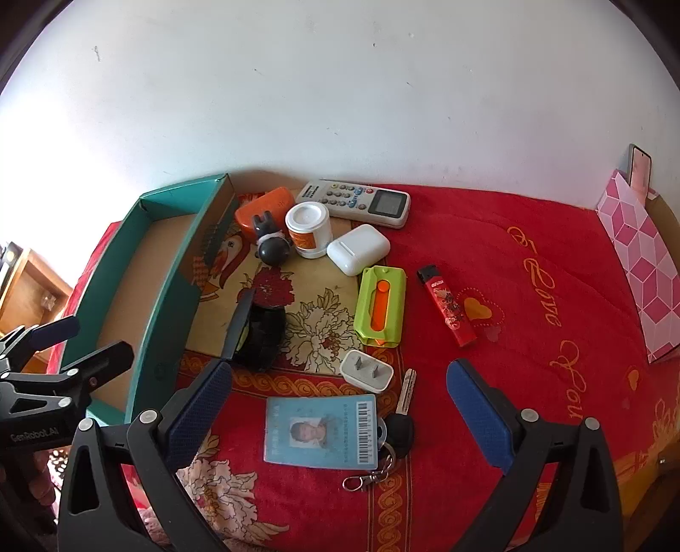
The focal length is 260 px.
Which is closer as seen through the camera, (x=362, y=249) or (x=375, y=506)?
(x=375, y=506)

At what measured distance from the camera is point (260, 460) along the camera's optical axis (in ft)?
0.561

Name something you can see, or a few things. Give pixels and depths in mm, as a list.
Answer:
- white earbud case (359,248): 249 mm
- grey toy (272,241): 254 mm
- orange box (264,205): 271 mm
- key (402,420): 177 mm
- blue ID card (320,431): 172 mm
- black case (259,335): 229 mm

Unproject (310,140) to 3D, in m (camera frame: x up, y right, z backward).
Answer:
(0.174, -0.035, -0.281)

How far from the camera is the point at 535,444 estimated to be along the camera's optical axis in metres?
0.048

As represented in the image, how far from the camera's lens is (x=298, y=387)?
0.670ft

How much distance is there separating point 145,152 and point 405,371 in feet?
1.452

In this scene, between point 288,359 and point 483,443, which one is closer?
point 483,443

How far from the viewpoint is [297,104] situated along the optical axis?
238mm

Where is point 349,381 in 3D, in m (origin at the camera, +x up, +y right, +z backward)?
(-0.075, 0.008, -0.193)

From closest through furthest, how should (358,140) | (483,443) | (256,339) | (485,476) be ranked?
(483,443) < (485,476) < (256,339) < (358,140)

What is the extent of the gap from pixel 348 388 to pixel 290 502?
4.35 inches

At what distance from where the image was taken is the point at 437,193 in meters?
0.308

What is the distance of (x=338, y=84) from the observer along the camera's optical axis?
0.217m

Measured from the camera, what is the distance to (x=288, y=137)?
277 millimetres

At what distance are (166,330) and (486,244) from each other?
34.0cm

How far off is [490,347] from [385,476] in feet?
0.460

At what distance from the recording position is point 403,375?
0.654 ft
